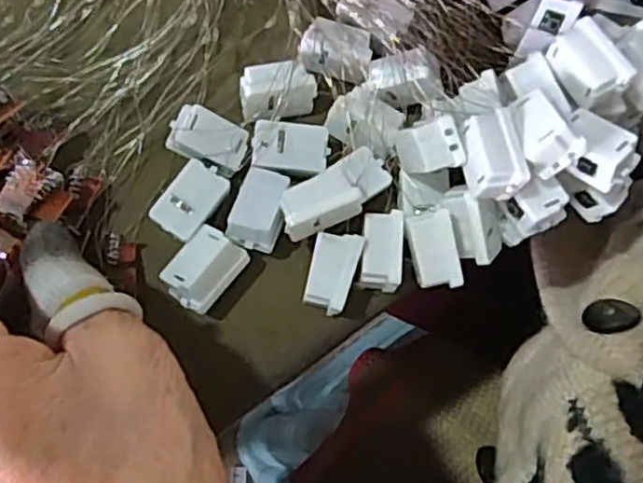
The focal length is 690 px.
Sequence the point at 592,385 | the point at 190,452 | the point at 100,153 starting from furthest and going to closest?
1. the point at 592,385
2. the point at 100,153
3. the point at 190,452

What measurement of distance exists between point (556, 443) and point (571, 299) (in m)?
0.062

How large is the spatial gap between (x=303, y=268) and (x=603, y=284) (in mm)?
132

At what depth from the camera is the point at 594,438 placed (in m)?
0.267

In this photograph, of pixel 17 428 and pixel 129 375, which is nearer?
pixel 17 428

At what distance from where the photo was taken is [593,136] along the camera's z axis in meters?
0.231

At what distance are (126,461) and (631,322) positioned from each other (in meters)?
0.200

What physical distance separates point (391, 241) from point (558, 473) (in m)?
0.113

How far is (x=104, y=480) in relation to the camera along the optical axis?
0.504 ft

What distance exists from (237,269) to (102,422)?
0.082 metres

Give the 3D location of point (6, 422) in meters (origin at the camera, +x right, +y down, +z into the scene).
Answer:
(-0.069, 0.040, 0.145)

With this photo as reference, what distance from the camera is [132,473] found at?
157 mm

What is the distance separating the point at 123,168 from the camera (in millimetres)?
246

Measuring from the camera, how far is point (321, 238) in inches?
9.07

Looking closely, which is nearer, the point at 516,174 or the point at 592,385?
the point at 516,174

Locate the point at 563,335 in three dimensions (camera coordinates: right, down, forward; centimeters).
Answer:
(9.7, 3.8, 28.6)

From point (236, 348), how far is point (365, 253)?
5.5 centimetres

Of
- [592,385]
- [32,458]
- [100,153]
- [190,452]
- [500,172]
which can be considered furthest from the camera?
[592,385]

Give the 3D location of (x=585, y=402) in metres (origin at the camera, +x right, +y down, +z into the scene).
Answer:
(0.100, 0.061, 0.271)

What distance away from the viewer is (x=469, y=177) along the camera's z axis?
0.740 feet

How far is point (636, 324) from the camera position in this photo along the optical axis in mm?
271

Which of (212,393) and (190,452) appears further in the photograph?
(212,393)

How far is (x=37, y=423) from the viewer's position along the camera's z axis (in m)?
0.149
